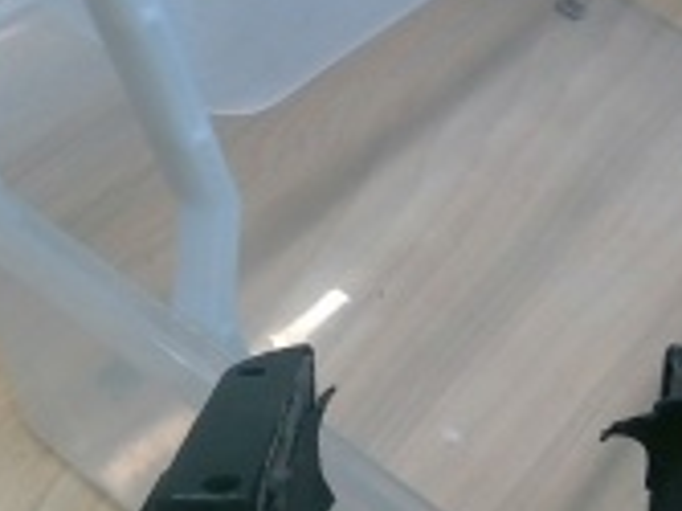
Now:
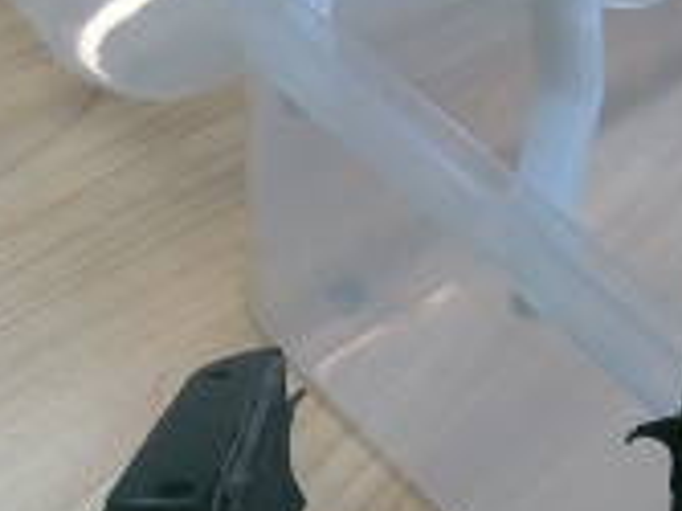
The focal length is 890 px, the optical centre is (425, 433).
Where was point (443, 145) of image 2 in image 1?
[89, 272]
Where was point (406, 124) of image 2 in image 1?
[52, 253]
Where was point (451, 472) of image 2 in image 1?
out of view
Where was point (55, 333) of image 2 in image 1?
out of view
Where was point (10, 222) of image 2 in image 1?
out of view
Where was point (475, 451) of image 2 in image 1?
out of view
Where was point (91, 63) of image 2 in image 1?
out of view
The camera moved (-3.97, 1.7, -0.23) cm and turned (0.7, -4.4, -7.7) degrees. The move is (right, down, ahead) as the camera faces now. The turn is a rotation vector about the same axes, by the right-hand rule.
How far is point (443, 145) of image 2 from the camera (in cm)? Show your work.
Match in image 1: (89, 272)
Lens distortion: small
Corrected for the turn = (89, 272) rotated by (-0.7, 4.4, 7.7) degrees = (188, 249)
Parallax in x = 188 - 443 = -255 px
Pixels from centre = 188 - 425 = -237 px
Depth = (focal length * move right - pixels from centre * move ahead) / parallax = (890 * (-3.97) - (-237) * (-0.23)) / (-255) = (-3533.3 - 54.51) / (-255) = -3587.81 / (-255) = 14.1 cm
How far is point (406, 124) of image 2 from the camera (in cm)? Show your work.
Match in image 1: (52, 253)
Lens distortion: small
Corrected for the turn = (52, 253) rotated by (-0.7, 4.4, 7.7) degrees = (156, 227)
Parallax in x = 156 - 406 = -250 px
Pixels from centre = 156 - 425 = -269 px
Depth = (focal length * move right - pixels from centre * move ahead) / parallax = (890 * (-3.97) - (-269) * (-0.23)) / (-250) = (-3533.3 - 61.87) / (-250) = -3595.17 / (-250) = 14.4 cm
